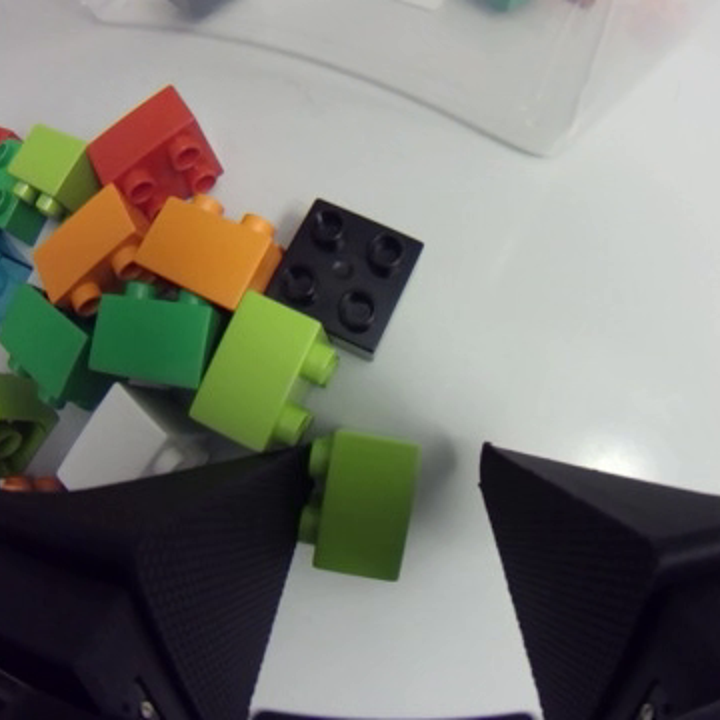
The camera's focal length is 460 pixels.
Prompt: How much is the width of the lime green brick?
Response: 20 millimetres

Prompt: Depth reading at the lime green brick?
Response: 91 millimetres

